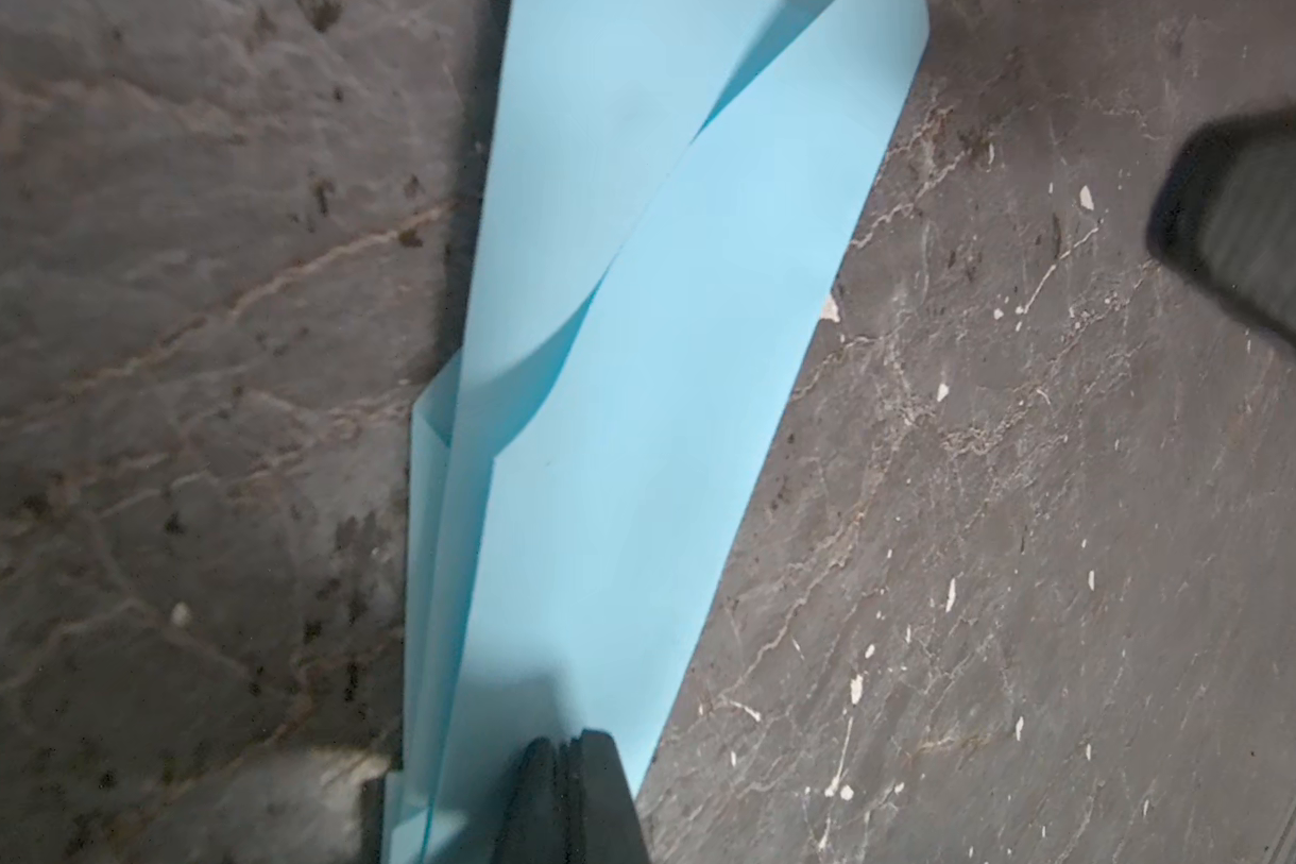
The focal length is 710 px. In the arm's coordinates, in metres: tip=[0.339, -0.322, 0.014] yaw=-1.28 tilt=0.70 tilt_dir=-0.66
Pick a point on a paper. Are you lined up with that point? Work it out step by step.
Paper: pixel (701, 99)
Where the gripper would land if lowered straight down: (544, 771)
Offset right in the picture ~ 0.023 m
Offset up in the picture ~ 0.086 m
Picture right, in the arm's axes = (cos(yaw), sin(yaw)) = (cos(-1.28), sin(-1.28)) = (0.287, -0.958)
Picture up, in the arm's axes = (-sin(yaw), cos(yaw)) = (0.958, 0.287)
Move = offset right * picture right + offset up * picture up = 0.023 * (0.287, -0.958) + 0.086 * (0.958, 0.287) = (0.089, 0.003) m
Target = tip + move = (0.339, -0.322) + (0.089, 0.003) = (0.428, -0.319) m
Distance to move = sqrt(0.089**2 + 0.003**2) = 0.089 m
Lined up (within 0.02 m)? 0.089 >= 0.02, so no
